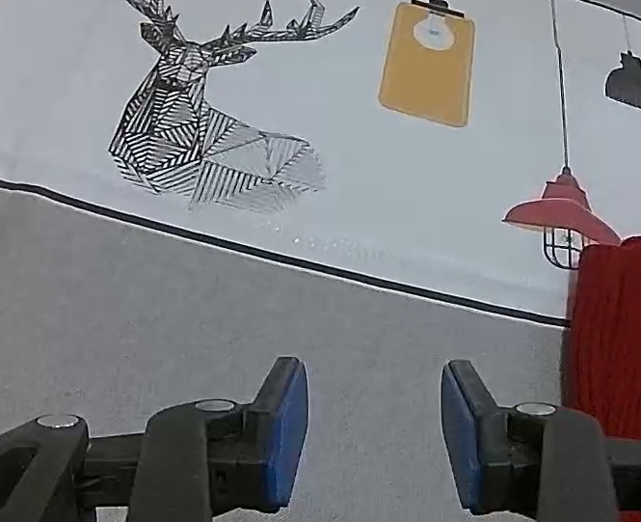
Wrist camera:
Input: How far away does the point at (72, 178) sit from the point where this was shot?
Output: 395 mm
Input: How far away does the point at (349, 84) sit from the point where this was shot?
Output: 470 mm
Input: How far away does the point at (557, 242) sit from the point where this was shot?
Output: 425 mm
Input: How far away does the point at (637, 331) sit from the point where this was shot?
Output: 384 mm
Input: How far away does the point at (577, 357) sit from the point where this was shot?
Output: 373 mm
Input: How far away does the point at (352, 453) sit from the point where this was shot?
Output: 338 mm
